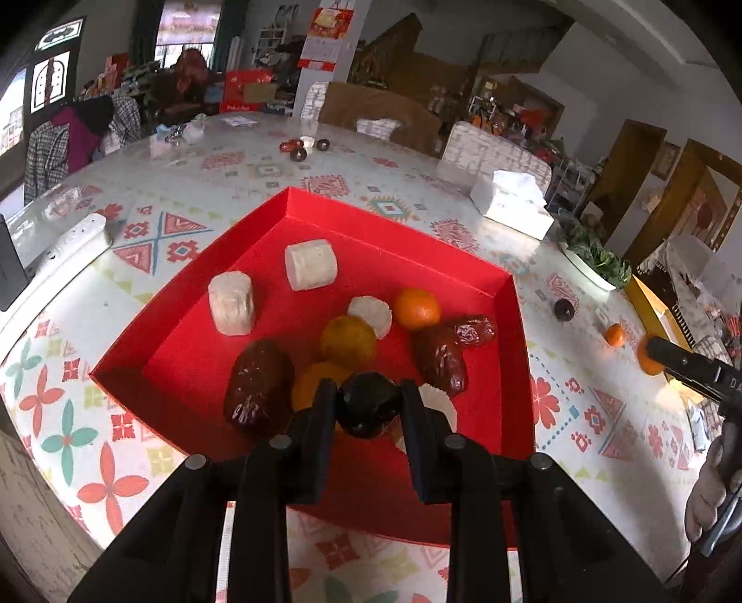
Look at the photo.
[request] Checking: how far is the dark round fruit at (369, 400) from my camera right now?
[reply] About 10.5 centimeters.
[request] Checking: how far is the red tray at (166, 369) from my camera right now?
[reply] About 13.4 centimeters.
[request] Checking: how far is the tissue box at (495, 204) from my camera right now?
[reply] About 40.6 centimeters.
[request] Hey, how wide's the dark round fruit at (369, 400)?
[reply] About 2.7 centimeters.
